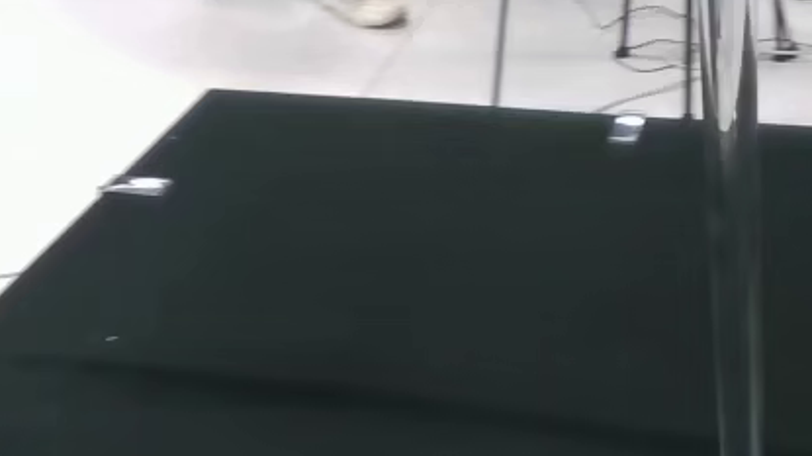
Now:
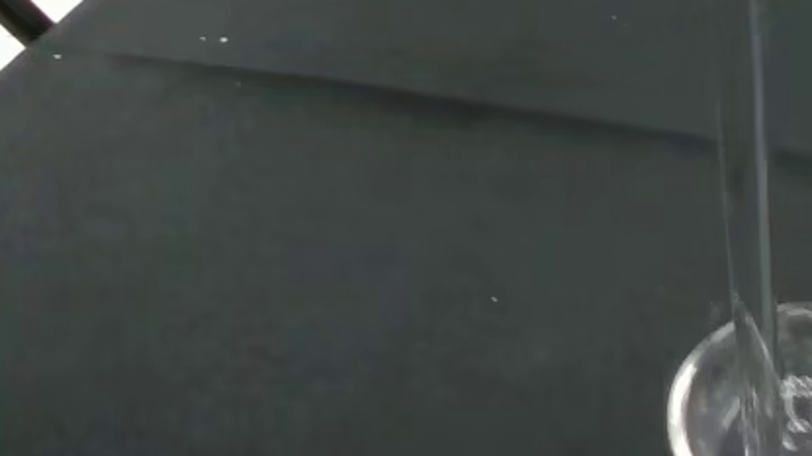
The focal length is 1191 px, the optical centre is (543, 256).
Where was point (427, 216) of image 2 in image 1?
out of view
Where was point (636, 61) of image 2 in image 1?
[445, 346]
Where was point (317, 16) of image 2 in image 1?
[190, 315]
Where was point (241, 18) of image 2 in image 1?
[126, 319]
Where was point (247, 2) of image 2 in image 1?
[130, 305]
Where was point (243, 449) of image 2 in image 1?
out of view
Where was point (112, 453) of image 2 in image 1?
out of view
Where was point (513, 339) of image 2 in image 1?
out of view
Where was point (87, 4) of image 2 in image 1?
out of view
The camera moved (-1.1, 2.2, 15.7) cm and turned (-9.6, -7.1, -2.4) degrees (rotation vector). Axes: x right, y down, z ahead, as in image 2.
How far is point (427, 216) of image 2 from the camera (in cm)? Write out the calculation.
Same point in image 1: out of view, so can't triangulate
Depth ~ 45.8 cm
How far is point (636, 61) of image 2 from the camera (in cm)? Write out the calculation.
Same point in image 1: (445, 346)
Lens distortion: small
Without the rotation = (445, 346) rotated by (9.6, 7.1, 2.4) degrees = (594, 145)
Shift in y = 145 - 61 = 84 px
Pixels from centre = 145 - 256 = -111 px
Depth = (focal length * move down - pixels from centre * move ahead) / shift = (1191 * 2.2 - (-111) * 15.7) / 84 = (2620.2 - (-1742.7)) / 84 = 4362.9 / 84 = 51.9 cm
